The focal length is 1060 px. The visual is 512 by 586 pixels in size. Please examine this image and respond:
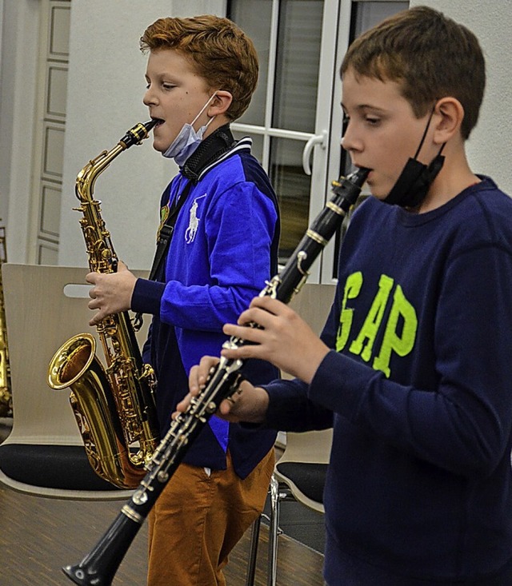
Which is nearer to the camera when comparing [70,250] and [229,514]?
[229,514]

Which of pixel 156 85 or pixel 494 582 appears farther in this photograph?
pixel 156 85

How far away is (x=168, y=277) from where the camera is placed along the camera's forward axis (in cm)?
206

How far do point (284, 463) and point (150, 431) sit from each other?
0.53m

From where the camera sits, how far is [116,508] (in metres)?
3.82

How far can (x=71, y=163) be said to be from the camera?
564cm

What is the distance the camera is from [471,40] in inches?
50.1

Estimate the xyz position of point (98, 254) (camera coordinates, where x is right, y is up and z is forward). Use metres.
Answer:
(-0.37, 0.09, 2.46)

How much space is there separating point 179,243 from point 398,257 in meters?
0.75

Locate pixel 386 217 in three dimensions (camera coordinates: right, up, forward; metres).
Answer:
(0.17, 0.10, 1.40)

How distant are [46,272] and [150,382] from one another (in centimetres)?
75

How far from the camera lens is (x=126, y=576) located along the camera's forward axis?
10.2 ft

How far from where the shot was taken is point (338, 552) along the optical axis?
1370mm

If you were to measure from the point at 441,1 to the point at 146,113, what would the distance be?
2.23 m

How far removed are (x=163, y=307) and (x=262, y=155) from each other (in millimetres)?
2906

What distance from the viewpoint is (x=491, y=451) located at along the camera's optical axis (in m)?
1.19

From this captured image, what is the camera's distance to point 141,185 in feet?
16.6

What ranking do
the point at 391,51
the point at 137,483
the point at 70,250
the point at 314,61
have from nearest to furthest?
the point at 391,51 → the point at 137,483 → the point at 314,61 → the point at 70,250

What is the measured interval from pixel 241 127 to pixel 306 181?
1.66 ft

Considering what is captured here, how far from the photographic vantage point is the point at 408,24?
1.28 m

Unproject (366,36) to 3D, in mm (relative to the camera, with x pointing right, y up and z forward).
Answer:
(137, 318, 1309)

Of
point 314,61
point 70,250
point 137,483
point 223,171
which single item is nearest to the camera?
point 223,171
